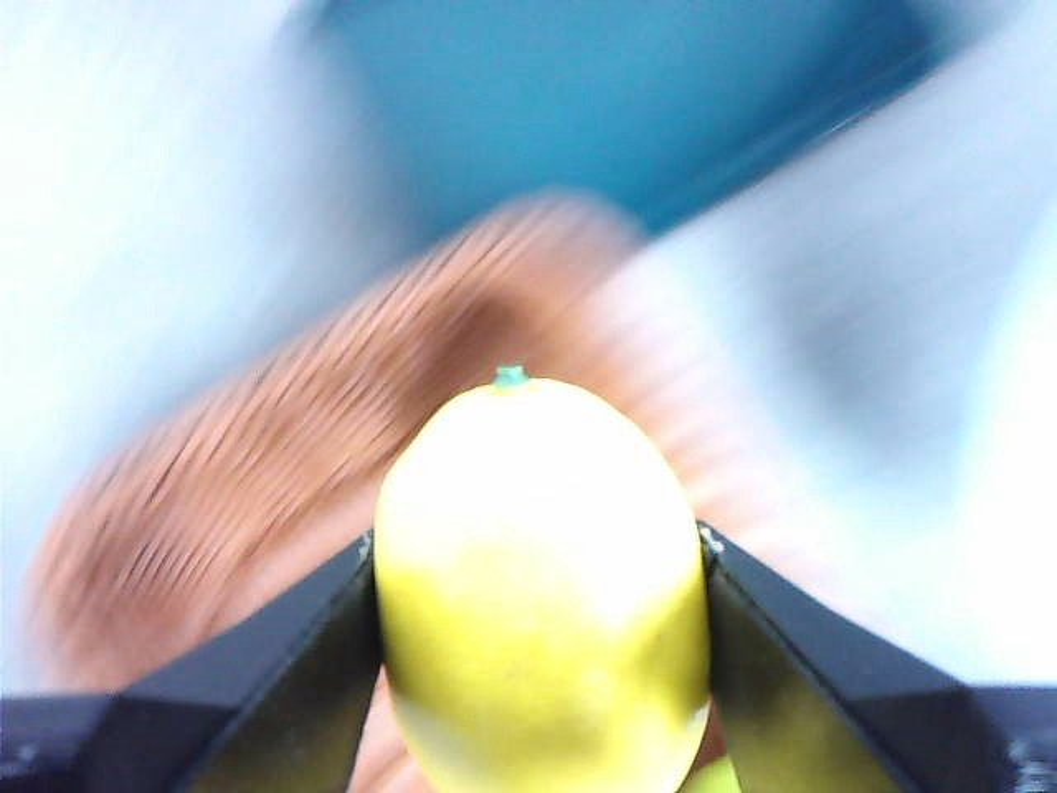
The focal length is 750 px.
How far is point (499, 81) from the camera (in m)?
0.31
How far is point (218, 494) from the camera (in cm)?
25.1
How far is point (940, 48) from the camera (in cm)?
32.5
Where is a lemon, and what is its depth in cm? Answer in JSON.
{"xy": [540, 570], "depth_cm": 9.7}
